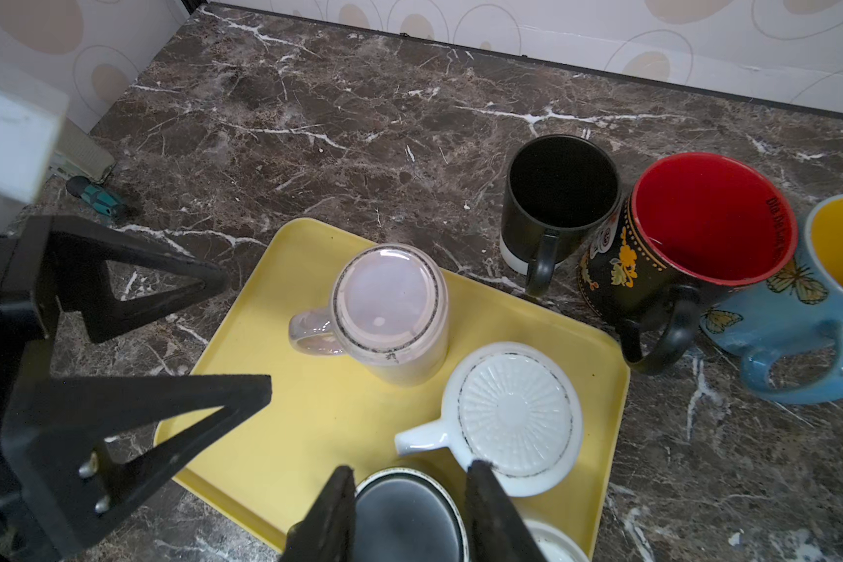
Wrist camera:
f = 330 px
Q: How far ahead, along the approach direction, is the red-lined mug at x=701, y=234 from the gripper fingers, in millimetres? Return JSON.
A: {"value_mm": 218}
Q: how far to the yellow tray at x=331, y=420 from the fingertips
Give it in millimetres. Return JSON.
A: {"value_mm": 237}
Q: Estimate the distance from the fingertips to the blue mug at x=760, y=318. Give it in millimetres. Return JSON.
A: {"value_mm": 315}
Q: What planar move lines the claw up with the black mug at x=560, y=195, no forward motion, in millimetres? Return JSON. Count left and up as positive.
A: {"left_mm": -151, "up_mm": 21}
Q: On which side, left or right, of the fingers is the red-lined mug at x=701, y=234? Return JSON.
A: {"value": "right"}
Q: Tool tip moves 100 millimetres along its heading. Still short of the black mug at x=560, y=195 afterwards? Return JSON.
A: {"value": true}
